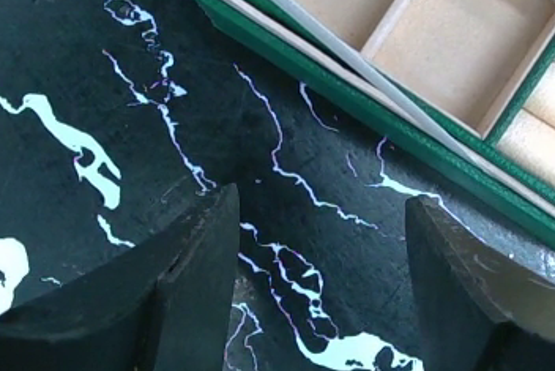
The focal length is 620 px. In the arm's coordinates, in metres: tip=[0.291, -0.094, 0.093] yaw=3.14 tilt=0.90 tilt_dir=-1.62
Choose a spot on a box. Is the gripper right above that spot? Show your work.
Box: pixel (300, 54)
Spot straight below the gripper: (315, 189)
Offset right in the picture ≈ -0.007 m
Offset up in the picture ≈ 0.042 m
Picture right, in the arm's axes = (cos(yaw), sin(yaw)) = (cos(3.14), sin(3.14)) = (-1.000, 0.002)
Picture up, in the arm's axes = (-sin(yaw), cos(yaw)) = (-0.002, -1.000)
Move = offset right * picture right + offset up * picture up = -0.007 * (-1.000, 0.002) + 0.042 * (-0.002, -1.000) = (0.007, -0.042) m
Target = tip + move = (0.291, -0.094) + (0.007, -0.042) = (0.298, -0.136) m
Length of the move = sqrt(0.007^2 + (-0.042)^2) = 0.043 m
Lined up (within 0.02 m)? 0.043 >= 0.02, so no
